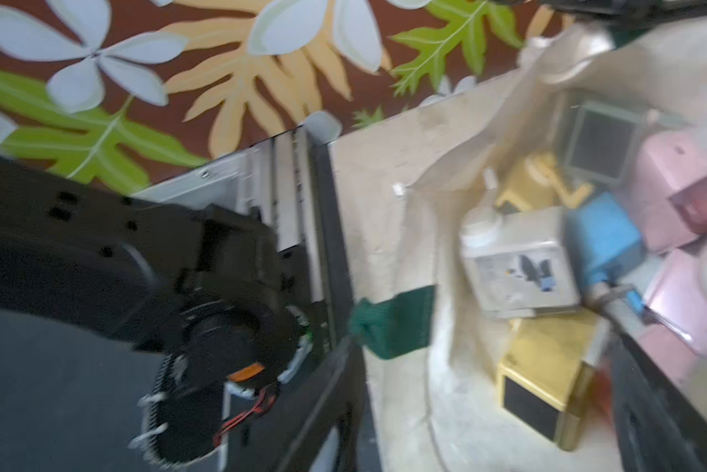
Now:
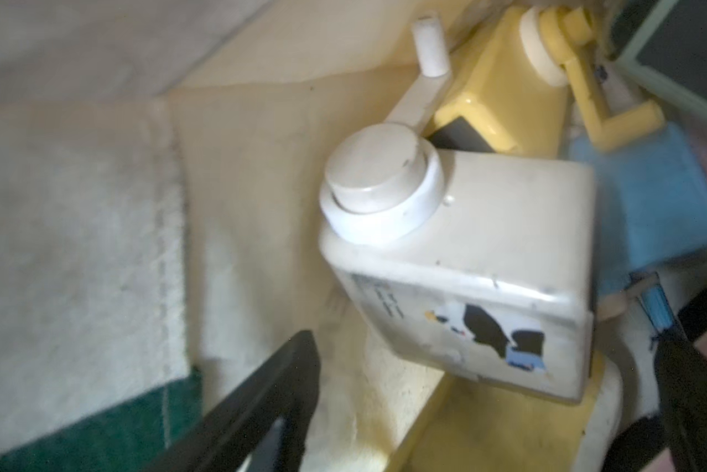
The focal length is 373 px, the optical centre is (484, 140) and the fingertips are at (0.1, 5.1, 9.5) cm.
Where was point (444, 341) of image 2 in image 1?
[515, 288]
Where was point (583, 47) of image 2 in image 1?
[555, 167]
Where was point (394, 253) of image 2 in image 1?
[488, 246]
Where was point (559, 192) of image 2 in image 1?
[547, 216]
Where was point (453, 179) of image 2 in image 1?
[507, 223]
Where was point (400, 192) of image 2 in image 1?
[491, 226]
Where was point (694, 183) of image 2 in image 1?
[621, 217]
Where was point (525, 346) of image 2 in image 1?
[545, 272]
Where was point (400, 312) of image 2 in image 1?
[495, 274]
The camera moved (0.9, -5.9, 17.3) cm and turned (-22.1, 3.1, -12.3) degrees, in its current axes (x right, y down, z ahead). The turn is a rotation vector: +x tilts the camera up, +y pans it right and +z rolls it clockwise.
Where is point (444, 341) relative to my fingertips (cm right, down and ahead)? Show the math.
Match in image 1: (515, 288)
Lens distortion: small
Corrected for the turn = (515, 288) rotated by (22.1, -3.1, 12.3) degrees = (478, 139)
Parallax in y = 139 - 341 = -202 px
Pixels from centre = 139 - 140 = -1 px
Depth = (focal length * move down - pixels from centre * move ahead) / parallax = (373 * (-5.9) - (-1) * 17.3) / (-202) = (-2200.7 - (-17.3)) / (-202) = -2183.4 / (-202) = 10.8 cm
Right of the camera ≈ -1.1 cm
Down from the camera ≈ 5.4 cm
Offset = (right, down, depth) - fingertips = (-1.1, 5.4, 10.8) - (0.1, 5.1, 9.5) = (-1.2, 0.3, 1.3) cm
Between the fingers? maybe
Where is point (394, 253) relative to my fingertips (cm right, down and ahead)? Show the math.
Match in image 1: (488, 246)
Lens distortion: small
Corrected for the turn = (488, 246) rotated by (22.1, -3.1, 12.3) degrees = (461, 97)
Parallax in y = 97 - 253 = -156 px
Pixels from centre = 97 - 140 = -43 px
Depth = (focal length * move down - pixels from centre * move ahead) / parallax = (373 * (-5.9) - (-43) * 17.3) / (-156) = (-2200.7 - (-743.9)) / (-156) = -1456.8 / (-156) = 9.3 cm
Right of the camera ≈ -2.3 cm
Down from the camera ≈ 2.6 cm
Offset = (right, down, depth) - fingertips = (-2.3, 2.6, 9.3) - (0.1, 5.1, 9.5) = (-2.4, -2.5, -0.2) cm
Between the fingers? no
